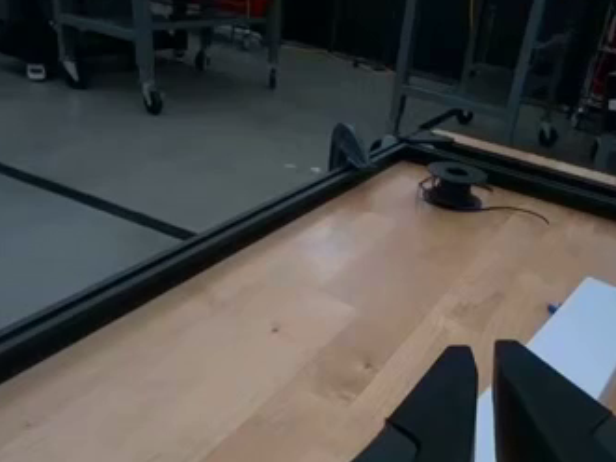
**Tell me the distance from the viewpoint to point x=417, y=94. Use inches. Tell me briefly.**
Point x=417, y=94 sits 98.8 inches from the camera.

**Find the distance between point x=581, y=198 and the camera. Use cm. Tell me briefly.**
Point x=581, y=198 sits 63.7 centimeters from the camera.

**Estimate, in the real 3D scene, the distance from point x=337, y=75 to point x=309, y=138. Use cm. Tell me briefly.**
The direct distance between point x=337, y=75 and point x=309, y=138 works out to 126.1 centimeters.

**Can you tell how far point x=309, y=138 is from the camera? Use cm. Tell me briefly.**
The z-distance from the camera to point x=309, y=138 is 270.4 centimeters.

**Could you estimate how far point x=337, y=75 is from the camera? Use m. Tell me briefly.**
Point x=337, y=75 is at a depth of 3.820 meters.

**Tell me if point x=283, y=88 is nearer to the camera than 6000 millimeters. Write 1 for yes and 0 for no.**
1

